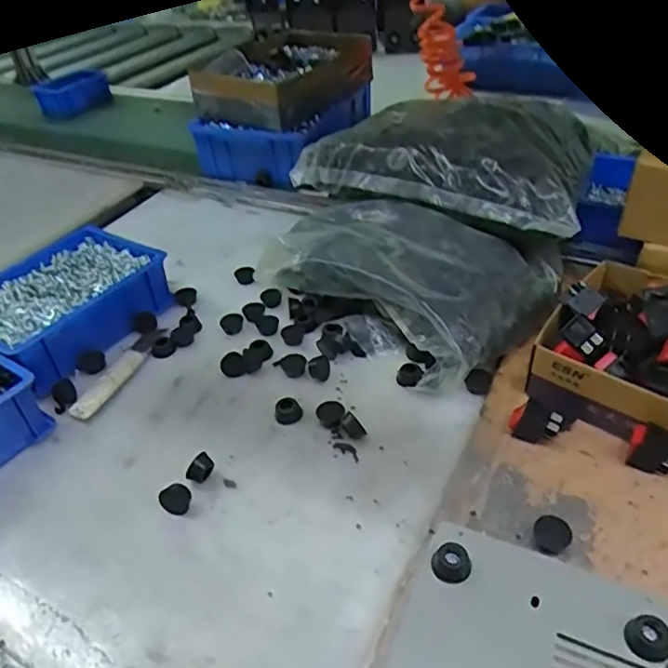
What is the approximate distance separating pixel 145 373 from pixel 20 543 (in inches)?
7.28

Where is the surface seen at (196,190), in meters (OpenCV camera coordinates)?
(-0.210, -0.220, 0.895)

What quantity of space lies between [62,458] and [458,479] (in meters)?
0.336

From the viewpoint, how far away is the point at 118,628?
0.391m

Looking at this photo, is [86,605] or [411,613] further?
[86,605]

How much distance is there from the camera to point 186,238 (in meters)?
0.780

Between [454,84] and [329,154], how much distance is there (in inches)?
18.92

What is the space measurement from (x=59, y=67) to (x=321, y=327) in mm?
851

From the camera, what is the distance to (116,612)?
15.81 inches

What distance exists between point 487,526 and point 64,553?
12.50 inches

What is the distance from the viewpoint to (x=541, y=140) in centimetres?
60.5

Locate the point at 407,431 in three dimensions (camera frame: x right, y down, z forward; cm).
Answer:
(6.2, 8.3, 49.9)

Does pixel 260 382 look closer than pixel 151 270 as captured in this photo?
Yes

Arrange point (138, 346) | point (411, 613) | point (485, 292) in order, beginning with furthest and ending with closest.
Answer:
1. point (138, 346)
2. point (485, 292)
3. point (411, 613)

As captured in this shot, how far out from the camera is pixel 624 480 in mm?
443

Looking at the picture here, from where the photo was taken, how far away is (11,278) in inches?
24.54

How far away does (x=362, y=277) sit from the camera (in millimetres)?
550

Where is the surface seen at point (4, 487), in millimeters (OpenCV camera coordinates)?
(-277, 129, 492)

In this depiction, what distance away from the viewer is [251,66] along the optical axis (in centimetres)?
90.9

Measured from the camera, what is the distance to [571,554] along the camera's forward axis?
0.404 m

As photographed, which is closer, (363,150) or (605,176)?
(363,150)

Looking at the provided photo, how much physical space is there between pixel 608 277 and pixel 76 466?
0.521 m

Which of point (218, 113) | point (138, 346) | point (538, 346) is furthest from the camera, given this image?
point (218, 113)
